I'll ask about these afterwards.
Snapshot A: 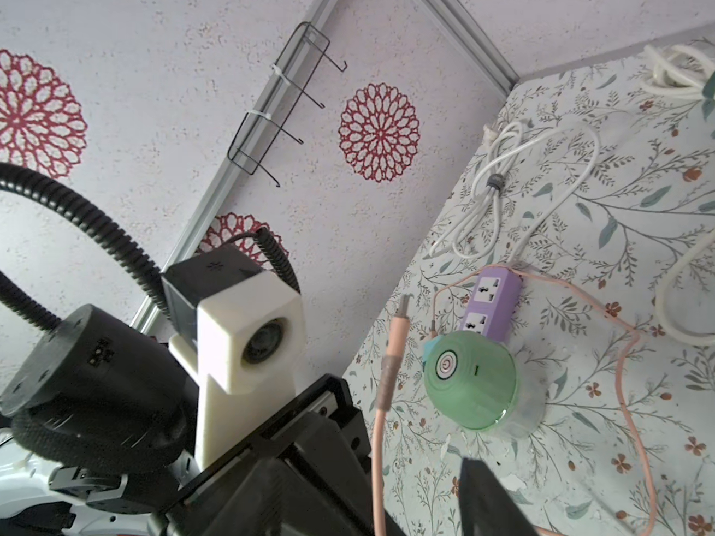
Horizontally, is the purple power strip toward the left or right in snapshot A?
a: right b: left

a

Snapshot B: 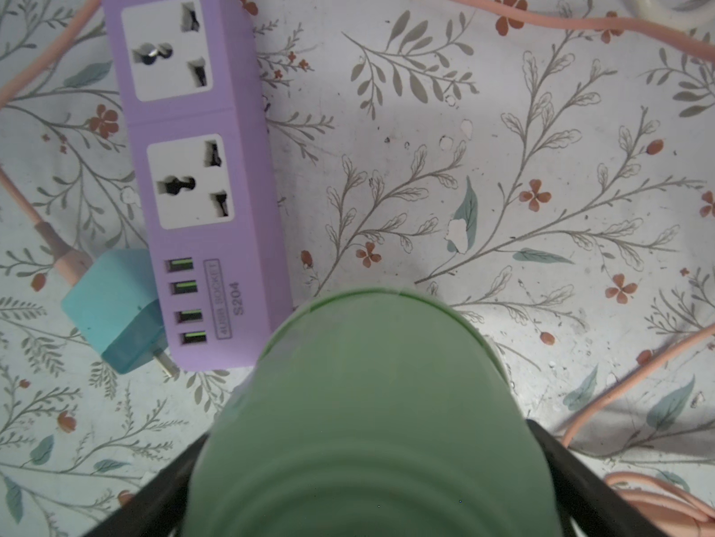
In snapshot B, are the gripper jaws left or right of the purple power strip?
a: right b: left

a

